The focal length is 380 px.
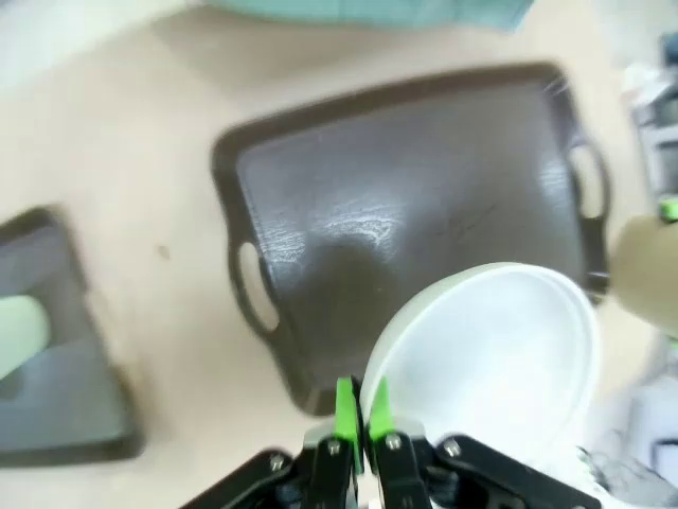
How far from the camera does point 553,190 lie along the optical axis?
1.229ft

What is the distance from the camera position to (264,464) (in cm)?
8.8

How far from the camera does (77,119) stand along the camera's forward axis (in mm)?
285

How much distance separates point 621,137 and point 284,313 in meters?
0.448

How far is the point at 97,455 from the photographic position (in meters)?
0.327

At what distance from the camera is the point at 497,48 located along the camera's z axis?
0.338 metres

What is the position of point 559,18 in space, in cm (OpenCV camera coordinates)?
(26.8, -28.7, 32.8)

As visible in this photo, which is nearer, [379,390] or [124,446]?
[379,390]

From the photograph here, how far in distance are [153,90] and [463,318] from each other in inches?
12.53

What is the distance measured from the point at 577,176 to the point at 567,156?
0.025m

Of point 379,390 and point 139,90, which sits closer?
point 379,390

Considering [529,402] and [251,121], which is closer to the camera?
[529,402]

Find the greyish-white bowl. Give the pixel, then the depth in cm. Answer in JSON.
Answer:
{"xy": [498, 355], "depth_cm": 15.4}

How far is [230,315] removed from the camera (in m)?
0.349

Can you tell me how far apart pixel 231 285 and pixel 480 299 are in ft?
0.825

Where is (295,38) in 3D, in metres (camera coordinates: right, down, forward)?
(-0.035, -0.212, 0.320)

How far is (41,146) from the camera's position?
279 millimetres

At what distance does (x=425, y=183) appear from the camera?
1.186ft
